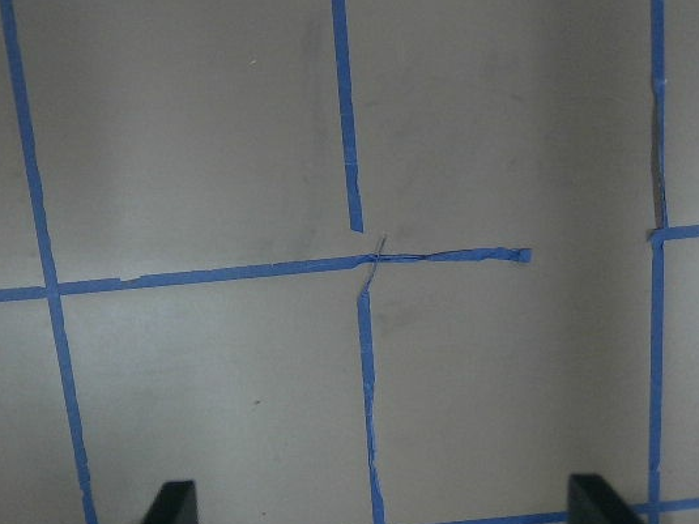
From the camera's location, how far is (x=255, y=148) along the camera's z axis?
0.464 meters

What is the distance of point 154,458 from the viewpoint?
0.501 m

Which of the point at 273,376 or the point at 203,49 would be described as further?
the point at 273,376

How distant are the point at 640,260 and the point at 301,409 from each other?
30.1cm

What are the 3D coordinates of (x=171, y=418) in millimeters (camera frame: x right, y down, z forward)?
(-147, 130, 496)

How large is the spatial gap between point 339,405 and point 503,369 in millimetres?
139

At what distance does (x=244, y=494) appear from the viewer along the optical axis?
1.673ft

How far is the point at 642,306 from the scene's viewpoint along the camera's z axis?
50.0cm

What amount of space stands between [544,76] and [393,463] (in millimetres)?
333

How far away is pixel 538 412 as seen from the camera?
51.1 centimetres

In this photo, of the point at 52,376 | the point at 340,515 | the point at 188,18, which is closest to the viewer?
the point at 188,18

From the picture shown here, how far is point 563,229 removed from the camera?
487 mm

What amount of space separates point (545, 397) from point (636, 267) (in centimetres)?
12.9

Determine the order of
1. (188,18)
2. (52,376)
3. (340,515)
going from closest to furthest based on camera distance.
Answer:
(188,18)
(52,376)
(340,515)

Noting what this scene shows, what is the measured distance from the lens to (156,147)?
46.0cm

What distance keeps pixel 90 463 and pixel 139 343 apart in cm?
11.4

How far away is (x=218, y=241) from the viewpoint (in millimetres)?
475

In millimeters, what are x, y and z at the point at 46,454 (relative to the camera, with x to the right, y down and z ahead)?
(-253, 160, 495)

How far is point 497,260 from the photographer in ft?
1.602

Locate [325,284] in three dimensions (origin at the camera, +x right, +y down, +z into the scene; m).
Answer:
(-0.019, 0.018, 0.484)

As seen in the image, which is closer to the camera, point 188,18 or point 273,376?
point 188,18

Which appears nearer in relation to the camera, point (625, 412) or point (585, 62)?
point (585, 62)

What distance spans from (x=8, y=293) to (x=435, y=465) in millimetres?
376
